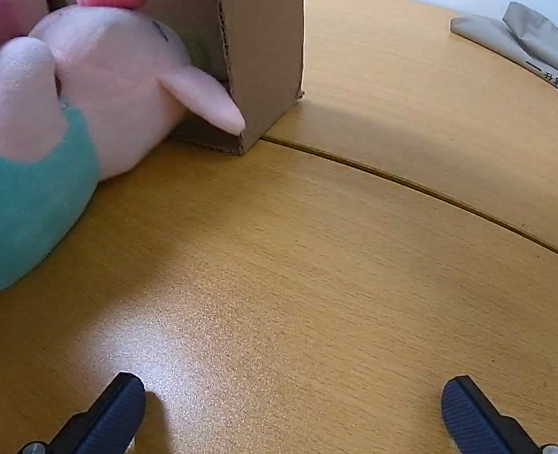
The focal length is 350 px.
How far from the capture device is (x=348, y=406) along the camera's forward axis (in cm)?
10.9

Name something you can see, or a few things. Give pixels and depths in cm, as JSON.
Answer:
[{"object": "table", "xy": [346, 250], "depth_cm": 15.7}, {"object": "bench", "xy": [346, 278], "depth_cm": 14.6}, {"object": "toys", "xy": [59, 118], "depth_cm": 12.8}]

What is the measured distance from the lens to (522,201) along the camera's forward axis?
180 millimetres

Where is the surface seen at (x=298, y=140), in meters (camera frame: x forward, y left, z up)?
(0.218, -0.012, 0.054)

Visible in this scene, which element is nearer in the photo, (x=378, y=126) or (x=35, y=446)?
(x=35, y=446)

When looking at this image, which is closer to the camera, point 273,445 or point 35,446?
point 35,446

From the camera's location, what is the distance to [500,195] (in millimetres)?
183

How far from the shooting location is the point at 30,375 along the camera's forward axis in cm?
11.5

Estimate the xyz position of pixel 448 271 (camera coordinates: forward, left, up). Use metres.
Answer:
(0.147, -0.077, -0.019)

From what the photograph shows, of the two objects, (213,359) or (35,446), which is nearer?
(35,446)

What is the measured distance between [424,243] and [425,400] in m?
0.08

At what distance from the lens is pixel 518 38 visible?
1.325 feet

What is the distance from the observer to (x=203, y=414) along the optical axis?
0.355ft

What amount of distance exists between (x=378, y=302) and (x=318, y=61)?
0.27m

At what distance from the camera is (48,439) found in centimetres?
9.7

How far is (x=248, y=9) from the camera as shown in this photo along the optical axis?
0.506ft

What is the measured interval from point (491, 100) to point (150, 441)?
1.197 ft

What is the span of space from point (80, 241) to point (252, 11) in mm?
149
